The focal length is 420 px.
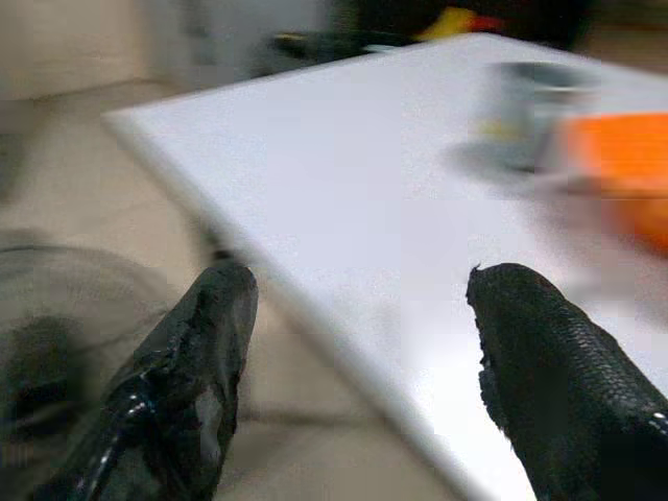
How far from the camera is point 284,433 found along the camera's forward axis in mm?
868

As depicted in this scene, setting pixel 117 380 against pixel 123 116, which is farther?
pixel 123 116

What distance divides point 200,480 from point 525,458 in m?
0.06

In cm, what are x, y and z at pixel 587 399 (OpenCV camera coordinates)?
(3.6, 2.2, 6.0)

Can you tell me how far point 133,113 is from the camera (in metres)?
0.47

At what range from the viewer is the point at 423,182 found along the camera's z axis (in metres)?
0.38

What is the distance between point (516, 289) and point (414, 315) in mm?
183

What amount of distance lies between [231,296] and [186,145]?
0.37 metres

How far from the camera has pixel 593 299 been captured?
271mm

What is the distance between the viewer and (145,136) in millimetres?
432

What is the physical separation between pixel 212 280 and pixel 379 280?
0.686ft

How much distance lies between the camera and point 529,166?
0.38 metres

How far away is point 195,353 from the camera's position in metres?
0.07

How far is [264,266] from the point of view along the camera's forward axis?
0.966 feet

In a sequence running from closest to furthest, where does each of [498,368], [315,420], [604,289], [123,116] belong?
[498,368] < [604,289] < [123,116] < [315,420]

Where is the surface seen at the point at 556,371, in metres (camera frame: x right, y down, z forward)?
(0.035, 0.019, 0.066)

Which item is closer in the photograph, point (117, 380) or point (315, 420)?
point (117, 380)

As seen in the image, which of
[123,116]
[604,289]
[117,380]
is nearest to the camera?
[117,380]

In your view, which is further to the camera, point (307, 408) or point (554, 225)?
point (307, 408)

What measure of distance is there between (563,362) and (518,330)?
13mm

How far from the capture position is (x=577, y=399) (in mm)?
62

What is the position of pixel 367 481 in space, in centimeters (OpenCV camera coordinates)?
(6.6, 45.1, 81.3)

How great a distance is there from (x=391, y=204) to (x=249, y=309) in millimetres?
270
